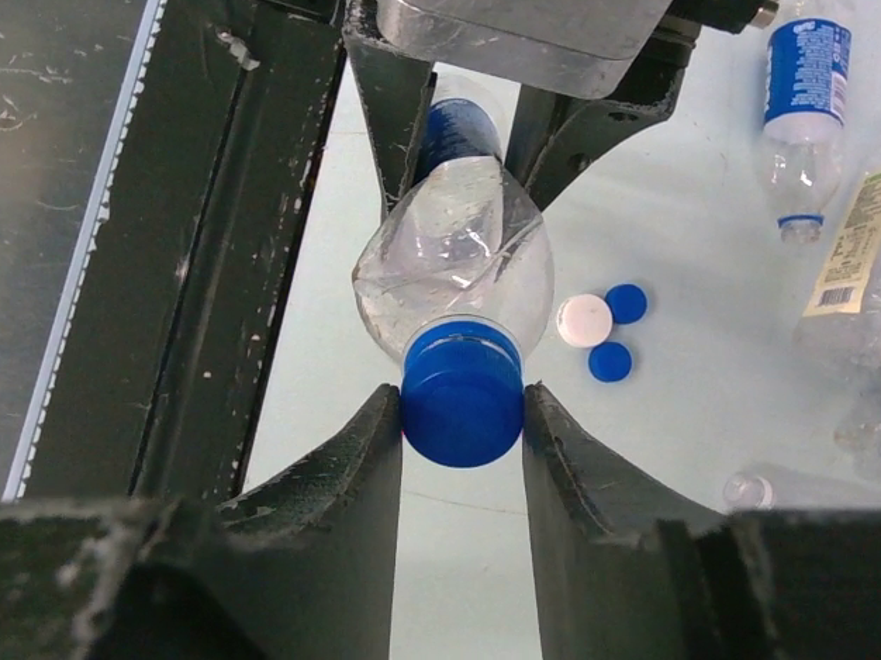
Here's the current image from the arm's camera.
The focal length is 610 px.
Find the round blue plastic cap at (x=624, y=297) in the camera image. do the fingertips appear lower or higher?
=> The fingertips are lower in the camera image.
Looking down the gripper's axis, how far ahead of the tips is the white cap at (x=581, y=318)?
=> 203 mm from the fingertips.
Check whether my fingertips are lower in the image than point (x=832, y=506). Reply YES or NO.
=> NO.
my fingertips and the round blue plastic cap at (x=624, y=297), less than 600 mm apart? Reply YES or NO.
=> YES
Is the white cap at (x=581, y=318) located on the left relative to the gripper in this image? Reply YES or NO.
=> NO
